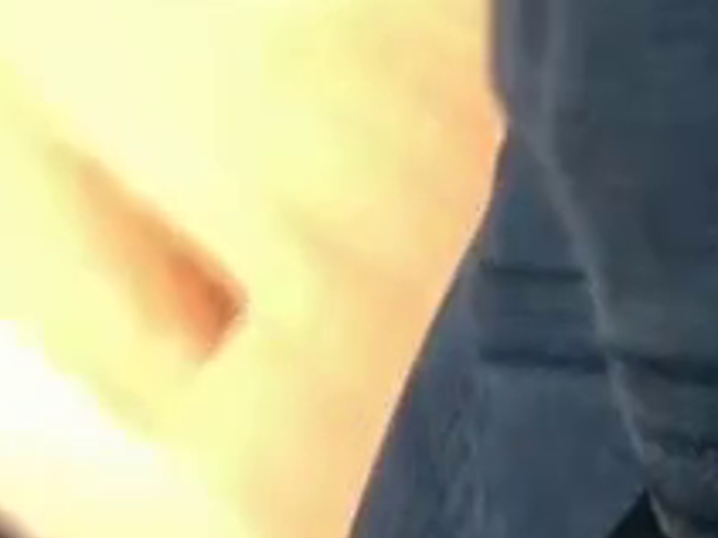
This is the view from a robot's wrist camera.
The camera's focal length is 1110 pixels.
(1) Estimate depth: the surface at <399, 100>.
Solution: 240 millimeters
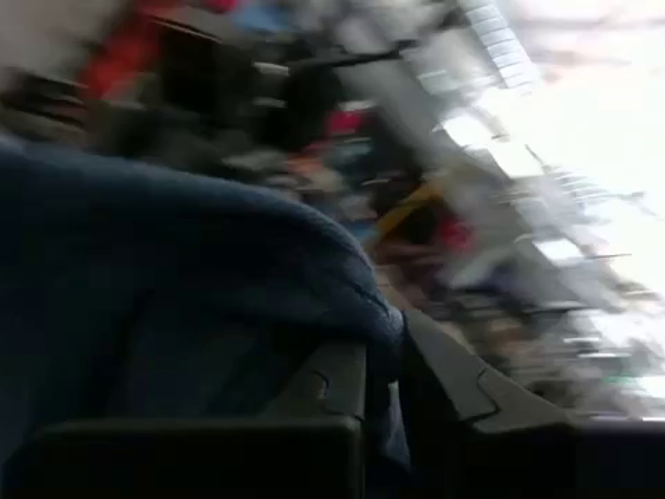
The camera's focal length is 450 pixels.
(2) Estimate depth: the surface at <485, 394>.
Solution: 65 millimeters
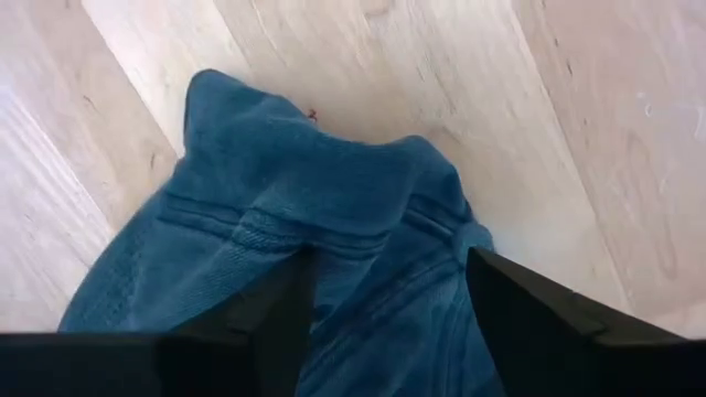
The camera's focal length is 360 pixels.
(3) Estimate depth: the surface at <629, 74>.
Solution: 127 millimeters
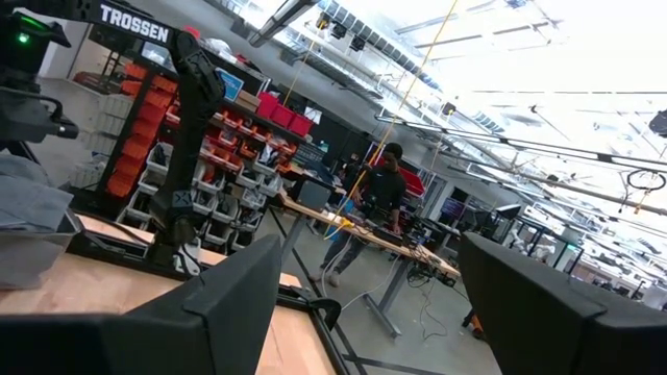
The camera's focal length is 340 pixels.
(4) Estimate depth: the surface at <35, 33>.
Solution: 409 millimeters
